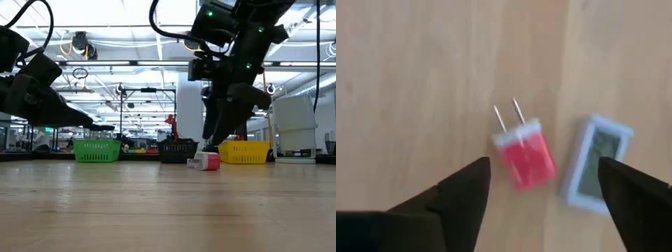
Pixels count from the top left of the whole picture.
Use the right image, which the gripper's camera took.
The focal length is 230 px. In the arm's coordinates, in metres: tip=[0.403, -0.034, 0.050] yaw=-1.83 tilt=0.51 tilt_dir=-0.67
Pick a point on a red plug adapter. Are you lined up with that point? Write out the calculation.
Red plug adapter: at (526, 155)
Where the gripper would land: (532, 163)
Offset right in the picture ~ -0.004 m
Offset up in the picture ~ 0.004 m
Picture right, in the arm's axes = (cos(yaw), sin(yaw)) = (cos(-1.83), sin(-1.83)) = (-0.256, -0.967)
Picture up, in the arm's axes = (-sin(yaw), cos(yaw)) = (0.967, -0.256)
Move = offset right * picture right + offset up * picture up = -0.004 * (-0.256, -0.967) + 0.004 * (0.967, -0.256) = (0.005, 0.003) m
Goal = tip + move = (0.403, -0.034) + (0.005, 0.003) = (0.408, -0.031) m
Distance to move = sqrt(0.005**2 + 0.003**2) = 0.006 m
Lined up (within 0.02 m)? 0.006 < 0.02, so yes
